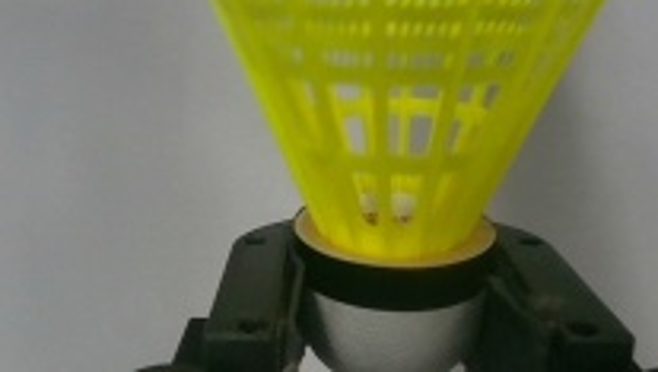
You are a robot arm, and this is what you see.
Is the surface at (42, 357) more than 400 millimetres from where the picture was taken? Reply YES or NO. NO
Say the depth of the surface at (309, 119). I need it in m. roughly 0.079 metres
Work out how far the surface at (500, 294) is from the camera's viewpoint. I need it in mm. roughly 83 millimetres
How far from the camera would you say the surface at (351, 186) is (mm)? roughly 82 millimetres
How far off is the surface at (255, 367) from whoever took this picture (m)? roughly 0.070 metres
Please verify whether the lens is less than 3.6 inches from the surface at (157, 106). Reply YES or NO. NO
